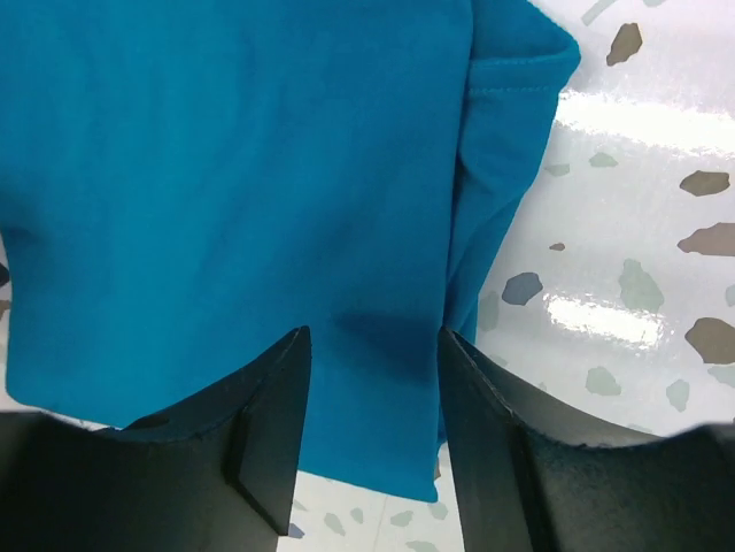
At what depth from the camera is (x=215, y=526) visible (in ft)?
0.22

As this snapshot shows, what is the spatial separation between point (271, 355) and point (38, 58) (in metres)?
0.17

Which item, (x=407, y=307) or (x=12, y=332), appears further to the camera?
(x=12, y=332)

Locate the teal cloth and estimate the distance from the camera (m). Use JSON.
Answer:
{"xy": [231, 173], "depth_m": 0.174}

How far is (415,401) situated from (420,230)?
0.07 m

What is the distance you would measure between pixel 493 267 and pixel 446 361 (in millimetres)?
53

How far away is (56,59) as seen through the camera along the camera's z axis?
17.8 cm

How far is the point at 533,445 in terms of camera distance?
0.06 metres

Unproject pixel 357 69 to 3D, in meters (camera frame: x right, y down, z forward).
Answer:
(-0.006, -0.071, 0.149)

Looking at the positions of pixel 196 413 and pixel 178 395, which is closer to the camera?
pixel 196 413

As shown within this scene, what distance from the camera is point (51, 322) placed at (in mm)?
214

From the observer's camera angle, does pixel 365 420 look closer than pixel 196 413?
No

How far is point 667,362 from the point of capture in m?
0.17

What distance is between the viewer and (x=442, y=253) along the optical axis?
0.16 meters

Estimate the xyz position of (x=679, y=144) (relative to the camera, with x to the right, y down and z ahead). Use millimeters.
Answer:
(99, -45, 145)

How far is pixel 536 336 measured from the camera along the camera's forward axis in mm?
179

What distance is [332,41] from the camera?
14.8cm

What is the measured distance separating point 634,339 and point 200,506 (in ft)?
0.54
